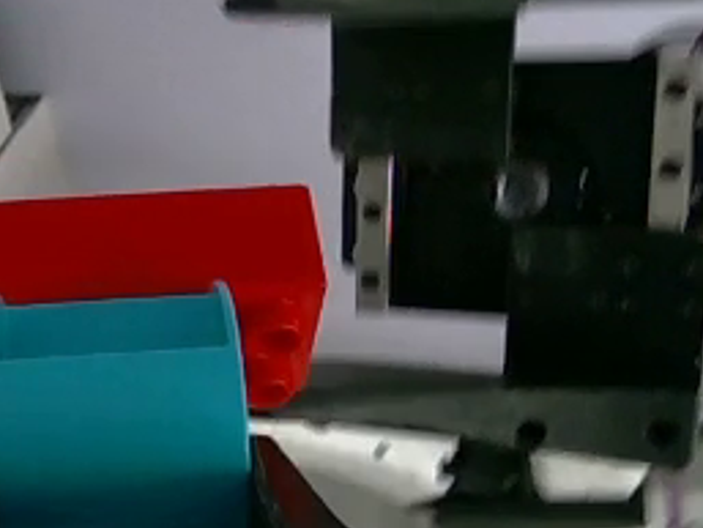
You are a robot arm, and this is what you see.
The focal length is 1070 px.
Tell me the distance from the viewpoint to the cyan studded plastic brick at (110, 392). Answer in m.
0.124 meters
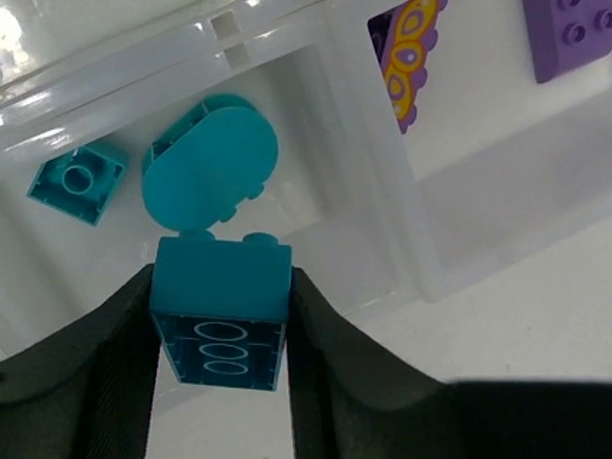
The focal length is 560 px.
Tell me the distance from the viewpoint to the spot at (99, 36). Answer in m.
0.228 meters
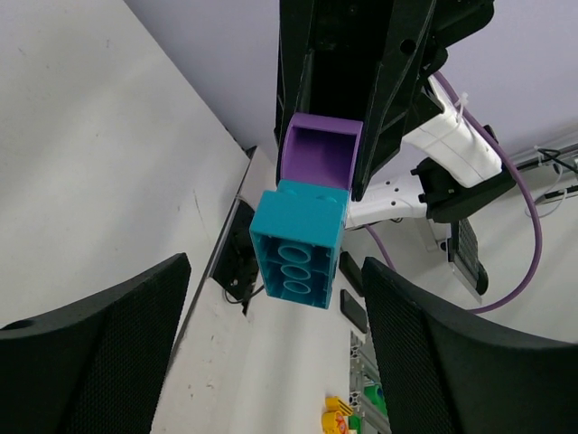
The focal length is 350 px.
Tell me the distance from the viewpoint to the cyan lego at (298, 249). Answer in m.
0.132 meters
